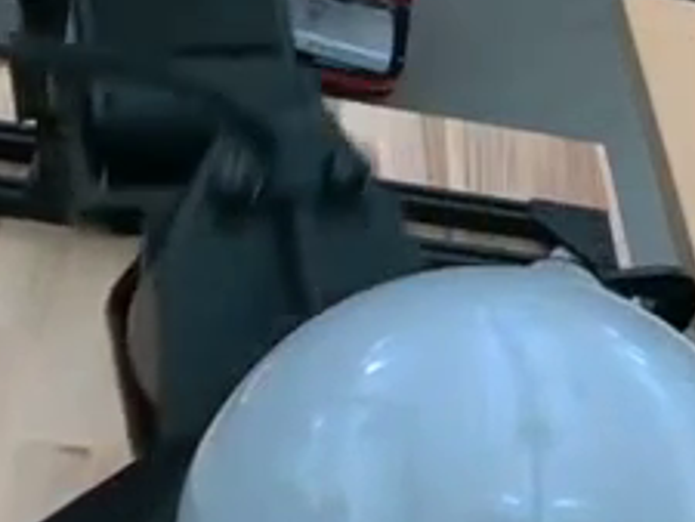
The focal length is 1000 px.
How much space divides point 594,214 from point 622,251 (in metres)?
0.038

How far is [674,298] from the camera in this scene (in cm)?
69.5

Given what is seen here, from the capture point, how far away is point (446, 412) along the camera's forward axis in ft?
0.267

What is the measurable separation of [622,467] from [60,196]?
621 millimetres

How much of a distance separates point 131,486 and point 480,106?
2264 mm

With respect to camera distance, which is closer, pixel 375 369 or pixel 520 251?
pixel 375 369

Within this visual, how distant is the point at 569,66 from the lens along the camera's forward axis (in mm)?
2488

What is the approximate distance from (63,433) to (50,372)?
4.6 cm

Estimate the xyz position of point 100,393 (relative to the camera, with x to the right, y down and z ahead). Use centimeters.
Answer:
(-14.6, 7.9, 59.3)

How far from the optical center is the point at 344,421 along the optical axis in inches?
3.27

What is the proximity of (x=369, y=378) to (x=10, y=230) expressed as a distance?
629mm

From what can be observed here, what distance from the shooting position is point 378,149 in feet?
2.568

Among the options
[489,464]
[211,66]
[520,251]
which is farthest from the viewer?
[520,251]

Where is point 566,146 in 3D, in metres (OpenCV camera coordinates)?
(0.184, -0.095, 0.837)

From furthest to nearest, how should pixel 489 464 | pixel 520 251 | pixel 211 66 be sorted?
1. pixel 520 251
2. pixel 211 66
3. pixel 489 464

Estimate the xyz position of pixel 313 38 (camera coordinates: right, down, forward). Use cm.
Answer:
(-7.0, -47.1, 215.9)

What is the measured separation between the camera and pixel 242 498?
84mm

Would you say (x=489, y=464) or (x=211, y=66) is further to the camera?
(x=211, y=66)

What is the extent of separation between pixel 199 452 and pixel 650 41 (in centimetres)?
94.1

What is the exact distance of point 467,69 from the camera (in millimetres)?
2406

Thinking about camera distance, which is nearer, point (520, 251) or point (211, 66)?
point (211, 66)

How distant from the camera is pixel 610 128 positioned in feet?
7.648

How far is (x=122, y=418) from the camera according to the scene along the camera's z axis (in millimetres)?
583
